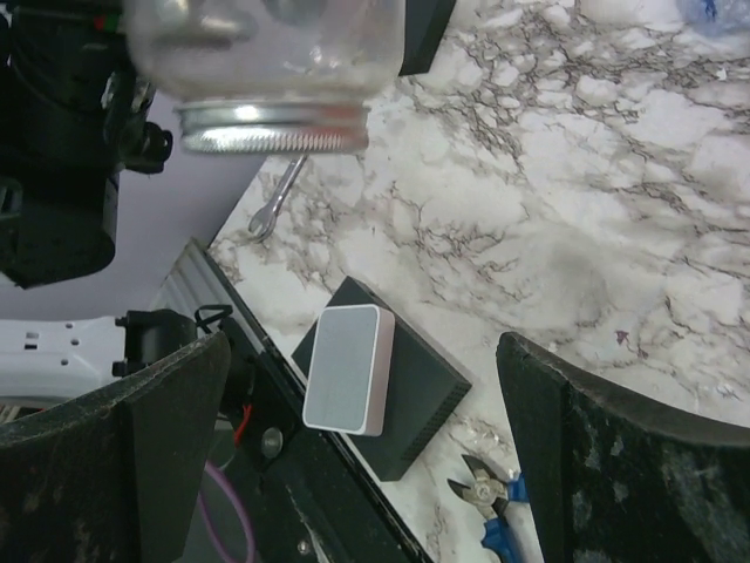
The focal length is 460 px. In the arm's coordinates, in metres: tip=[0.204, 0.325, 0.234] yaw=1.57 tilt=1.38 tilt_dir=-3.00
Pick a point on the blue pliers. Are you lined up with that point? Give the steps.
Blue pliers: at (490, 493)
Spot straight below the gripper: (562, 429)
Error right in the image ≈ -0.051 m
Error up in the image ≈ -0.038 m
Image right, in the arm's axes = (cos(yaw), sin(yaw)) = (cos(1.57), sin(1.57)) = (0.001, 1.000)
Image up, in the arm's axes = (-sin(yaw), cos(yaw)) = (-1.000, 0.001)
Move = error right · image right + error up · image up = -0.051 · (0.001, 1.000) + (-0.038) · (-1.000, 0.001) = (0.038, -0.051) m
Target = tip + move = (0.204, 0.325) + (0.038, -0.051) = (0.242, 0.274) m
Distance to move = √(0.038² + (-0.051)²) = 0.064 m
Lined up (within 0.02 m)? 0.064 ≥ 0.02, so no
